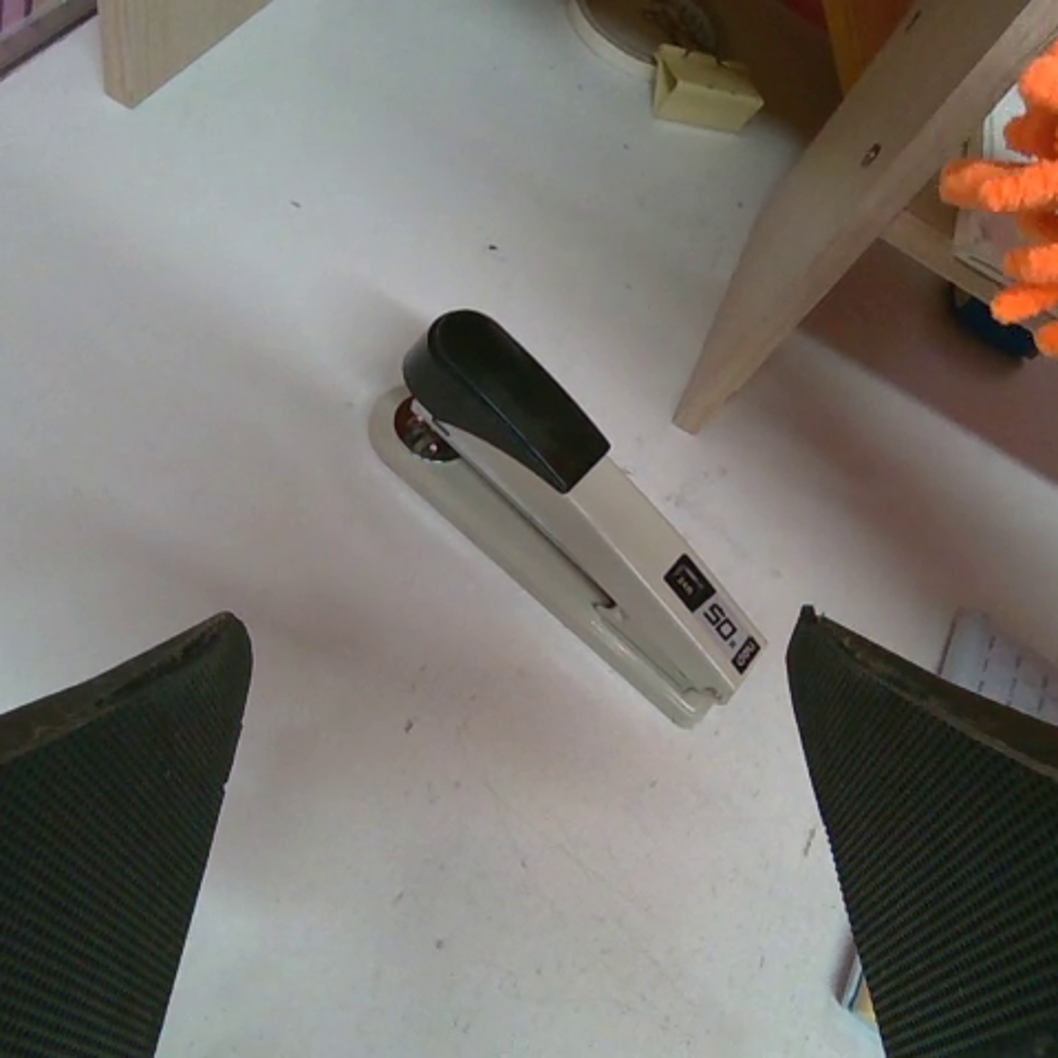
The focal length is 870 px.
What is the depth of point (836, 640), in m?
0.12
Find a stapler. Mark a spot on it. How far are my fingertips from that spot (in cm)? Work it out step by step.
Where the fingertips would meet: pixel (516, 632), depth ≈ 14.9 cm
Stapler: pixel (479, 430), depth ≈ 25.8 cm
Forward = object depth − fingertip depth = 25.8 − 14.9 = 10.9 cm
Right of the fingertips ≈ -1.2 cm
Down from the fingertips ≈ -4.7 cm
Total distance = √(forward² + right² + down²) = √(10.9² + (-1.2)² + (-4.7)²) = 11.9 cm
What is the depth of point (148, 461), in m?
0.27
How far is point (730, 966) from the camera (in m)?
0.26
